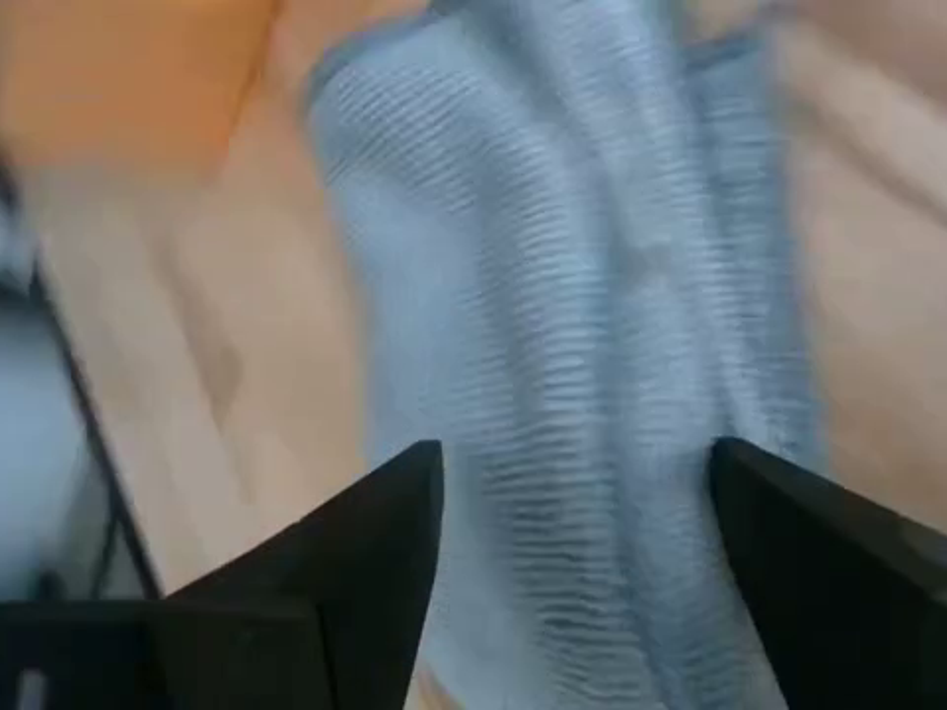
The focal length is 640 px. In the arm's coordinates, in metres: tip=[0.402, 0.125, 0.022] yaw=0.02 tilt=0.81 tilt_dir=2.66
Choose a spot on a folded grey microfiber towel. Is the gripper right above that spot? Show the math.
Folded grey microfiber towel: pixel (573, 355)
Spot straight below the gripper: (635, 454)
Offset right in the image ≈ -0.013 m
Offset up in the image ≈ 0.018 m
Image right, in the arm's axes = (cos(yaw), sin(yaw)) = (cos(0.02), sin(0.02)) = (1.000, 0.020)
Image up, in the arm's axes = (-sin(yaw), cos(yaw)) = (-0.020, 1.000)
Move = offset right * image right + offset up * image up = -0.013 * (1.000, 0.020) + 0.018 * (-0.020, 1.000) = (-0.013, 0.018) m
New position = tip + move = (0.402, 0.125) + (-0.013, 0.018) = (0.389, 0.143) m
Distance to move = sqrt((-0.013)^2 + 0.018^2) = 0.022 m
Lined up (within 0.02 m)? 0.022 >= 0.02, so no
